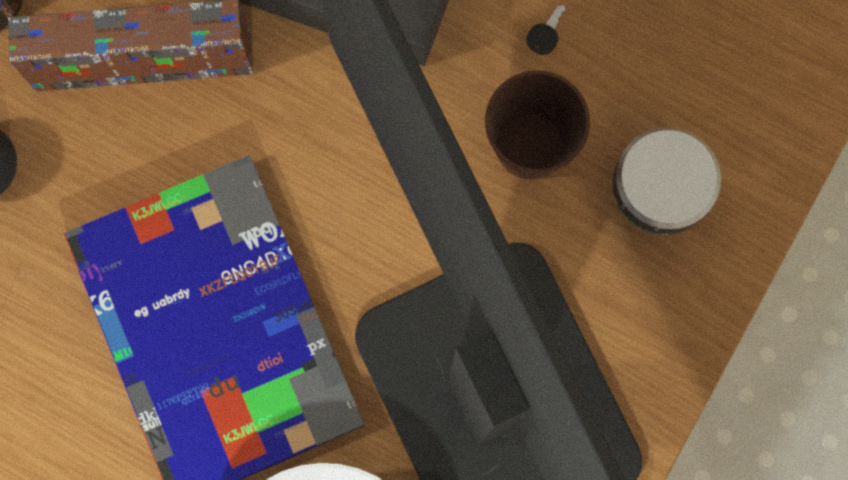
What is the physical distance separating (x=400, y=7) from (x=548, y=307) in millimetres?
272

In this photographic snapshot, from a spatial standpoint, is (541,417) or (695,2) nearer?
(541,417)

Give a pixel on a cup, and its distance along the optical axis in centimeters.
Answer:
(536, 123), 130.2 centimeters

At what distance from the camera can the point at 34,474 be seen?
1.255m

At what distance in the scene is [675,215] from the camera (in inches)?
49.47

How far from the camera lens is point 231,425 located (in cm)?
124.1

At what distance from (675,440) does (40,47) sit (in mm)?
595

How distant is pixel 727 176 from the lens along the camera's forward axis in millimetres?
1298

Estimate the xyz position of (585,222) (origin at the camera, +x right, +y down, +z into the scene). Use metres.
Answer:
(0.134, -0.014, 1.291)

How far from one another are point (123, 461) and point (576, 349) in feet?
1.236

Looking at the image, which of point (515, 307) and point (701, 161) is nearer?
point (515, 307)

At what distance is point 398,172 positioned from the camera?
1.139m

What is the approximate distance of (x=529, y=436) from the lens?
1.091m

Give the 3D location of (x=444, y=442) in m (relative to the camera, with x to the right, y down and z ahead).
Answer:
(0.016, 0.162, 1.250)

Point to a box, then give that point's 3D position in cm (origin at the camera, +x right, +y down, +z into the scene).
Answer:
(131, 45), at (-23.0, -15.3, 122.6)

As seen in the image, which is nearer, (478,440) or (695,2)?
(478,440)

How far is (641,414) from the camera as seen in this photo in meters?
1.264

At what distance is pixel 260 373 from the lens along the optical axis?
1.249 m

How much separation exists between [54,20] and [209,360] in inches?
11.65
